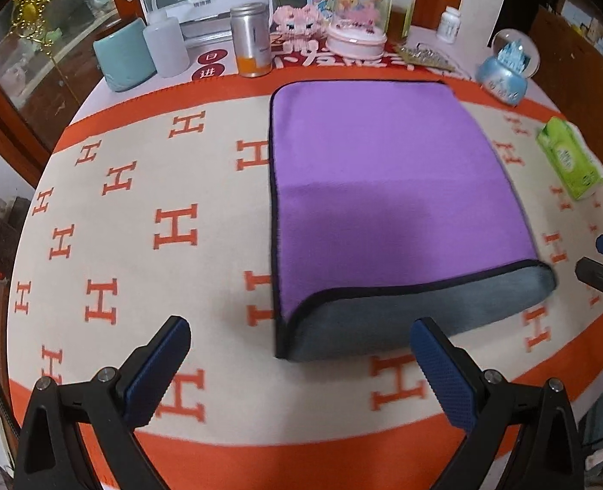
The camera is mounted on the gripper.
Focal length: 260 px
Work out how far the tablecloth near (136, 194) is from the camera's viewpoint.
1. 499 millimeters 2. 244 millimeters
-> 2
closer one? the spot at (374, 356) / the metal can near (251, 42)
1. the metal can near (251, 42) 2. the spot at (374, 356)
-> 2
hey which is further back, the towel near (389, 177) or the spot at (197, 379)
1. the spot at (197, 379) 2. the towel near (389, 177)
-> 2
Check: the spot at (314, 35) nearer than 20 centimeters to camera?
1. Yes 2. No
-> 2
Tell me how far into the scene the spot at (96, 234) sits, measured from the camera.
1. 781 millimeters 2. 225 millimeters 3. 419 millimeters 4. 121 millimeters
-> 2
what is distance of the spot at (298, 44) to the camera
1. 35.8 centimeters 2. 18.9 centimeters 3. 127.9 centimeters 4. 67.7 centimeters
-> 1
